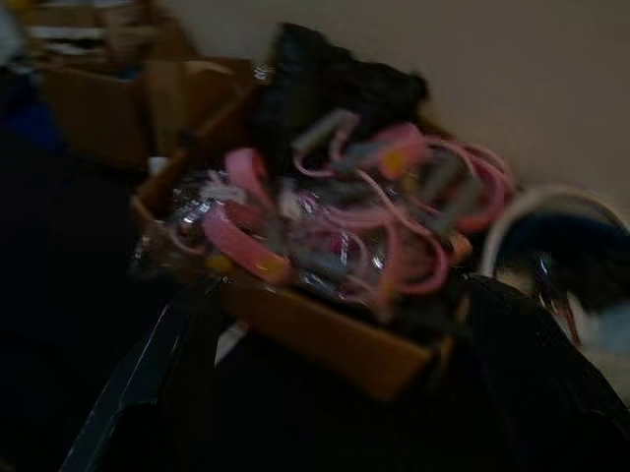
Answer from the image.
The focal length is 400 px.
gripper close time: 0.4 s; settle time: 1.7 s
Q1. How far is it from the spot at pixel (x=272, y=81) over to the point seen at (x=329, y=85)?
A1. 10.6 centimeters

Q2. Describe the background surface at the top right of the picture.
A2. a plain, pale wall

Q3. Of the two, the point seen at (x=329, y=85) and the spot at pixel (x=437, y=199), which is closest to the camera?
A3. the spot at pixel (x=437, y=199)

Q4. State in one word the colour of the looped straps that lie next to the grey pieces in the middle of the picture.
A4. Pink

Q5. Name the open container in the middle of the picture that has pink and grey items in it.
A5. cardboard box

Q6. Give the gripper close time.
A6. 0.4 s

